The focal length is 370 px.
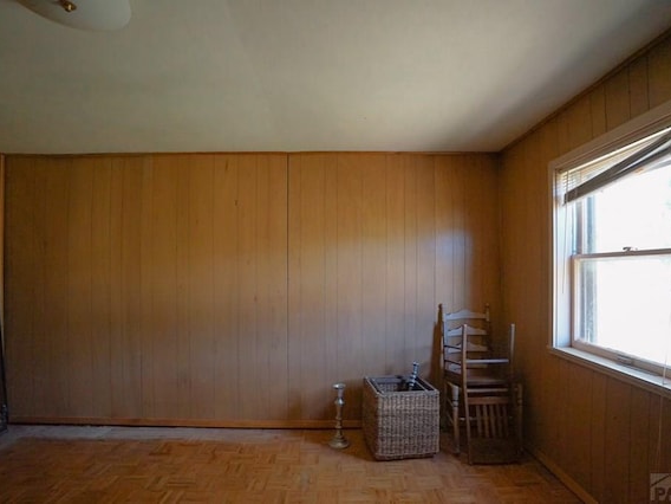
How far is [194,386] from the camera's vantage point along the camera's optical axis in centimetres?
295

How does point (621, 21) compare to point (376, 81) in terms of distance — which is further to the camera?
point (376, 81)

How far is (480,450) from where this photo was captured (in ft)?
8.39

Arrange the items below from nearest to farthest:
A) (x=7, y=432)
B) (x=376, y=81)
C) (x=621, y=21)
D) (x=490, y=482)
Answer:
(x=621, y=21) < (x=376, y=81) < (x=490, y=482) < (x=7, y=432)

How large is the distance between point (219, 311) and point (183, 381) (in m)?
0.64

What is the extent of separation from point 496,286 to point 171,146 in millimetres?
2848

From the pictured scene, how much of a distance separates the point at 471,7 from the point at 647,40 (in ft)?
2.82

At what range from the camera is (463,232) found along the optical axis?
3.06m

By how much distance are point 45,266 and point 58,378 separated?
93 centimetres

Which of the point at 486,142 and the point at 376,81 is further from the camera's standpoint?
the point at 486,142

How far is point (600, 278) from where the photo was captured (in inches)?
84.7

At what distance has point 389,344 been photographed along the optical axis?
9.87ft

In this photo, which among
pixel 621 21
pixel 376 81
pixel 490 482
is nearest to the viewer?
pixel 621 21

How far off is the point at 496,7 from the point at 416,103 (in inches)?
31.2

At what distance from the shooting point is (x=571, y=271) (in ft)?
7.60

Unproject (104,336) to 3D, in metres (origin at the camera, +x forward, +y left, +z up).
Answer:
(2.95, 1.91, -0.70)

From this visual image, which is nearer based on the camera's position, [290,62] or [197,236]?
[290,62]

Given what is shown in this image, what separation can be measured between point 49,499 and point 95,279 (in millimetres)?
1567

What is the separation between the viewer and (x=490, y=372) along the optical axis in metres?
2.83

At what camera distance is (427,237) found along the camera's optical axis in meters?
3.04

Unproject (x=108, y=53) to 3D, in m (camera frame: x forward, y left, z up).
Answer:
(1.60, 1.02, 0.89)

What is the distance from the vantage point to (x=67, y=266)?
2969 mm

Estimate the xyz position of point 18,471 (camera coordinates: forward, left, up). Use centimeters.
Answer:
(226, 204, -141)
